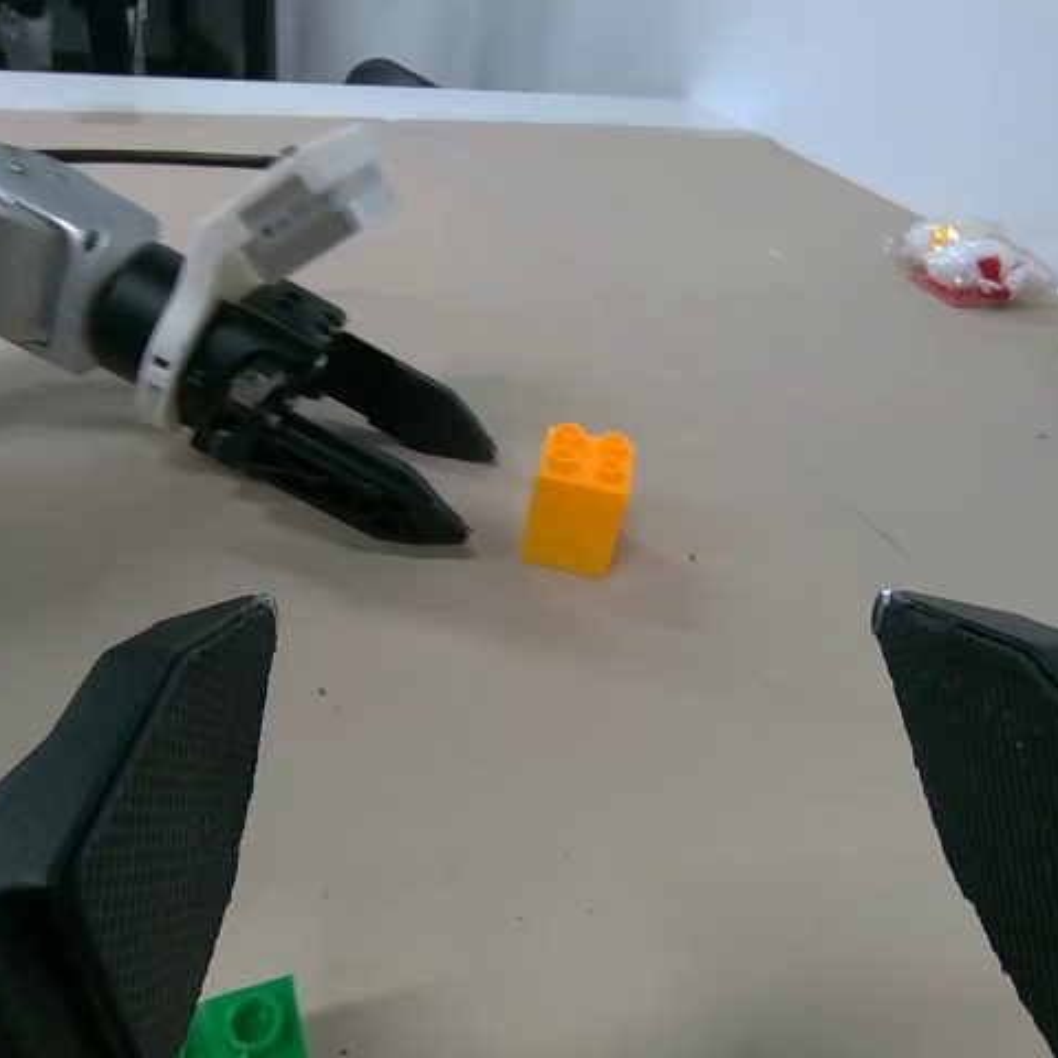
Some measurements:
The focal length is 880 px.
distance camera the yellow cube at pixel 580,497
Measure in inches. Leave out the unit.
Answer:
11.0
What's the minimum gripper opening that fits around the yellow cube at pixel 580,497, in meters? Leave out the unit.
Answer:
0.030
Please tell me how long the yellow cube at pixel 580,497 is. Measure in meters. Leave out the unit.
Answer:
0.049
